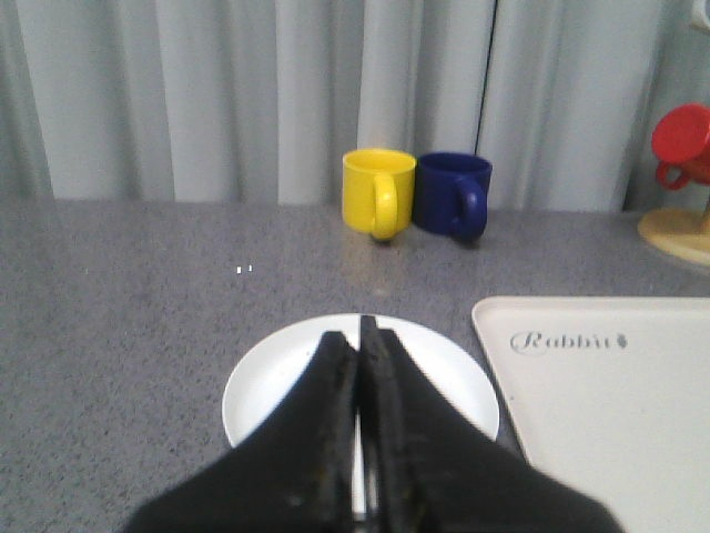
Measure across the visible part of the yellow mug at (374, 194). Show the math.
Actual size ≈ 8.3 cm
Edges: (343, 194), (413, 194)
Size in the image = 413 − 343 = 70 px
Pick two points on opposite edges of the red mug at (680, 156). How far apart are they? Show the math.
Actual size ≈ 9.1 cm
Edges: (680, 106), (680, 188)
Size in the image = 188 − 106 = 82 px
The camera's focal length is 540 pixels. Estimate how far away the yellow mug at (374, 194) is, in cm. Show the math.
Distance from the camera = focal length × actual size ÷ size in the image = 540 × 8.3 ÷ 70 = 64.0 cm
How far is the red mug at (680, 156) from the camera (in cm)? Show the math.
Distance from the camera = focal length × actual size ÷ size in the image = 540 × 9.1 ÷ 82 = 59.9 cm
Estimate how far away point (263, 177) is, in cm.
73.0
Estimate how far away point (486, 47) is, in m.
0.638
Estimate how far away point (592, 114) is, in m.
0.675
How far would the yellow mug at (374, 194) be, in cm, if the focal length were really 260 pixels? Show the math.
Distance from the camera = focal length × actual size ÷ size in the image = 260 × 8.3 ÷ 70 = 30.8 cm
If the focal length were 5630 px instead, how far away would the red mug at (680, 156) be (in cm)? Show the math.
Distance from the camera = focal length × actual size ÷ size in the image = 5630 × 9.1 ÷ 82 = 624.8 cm
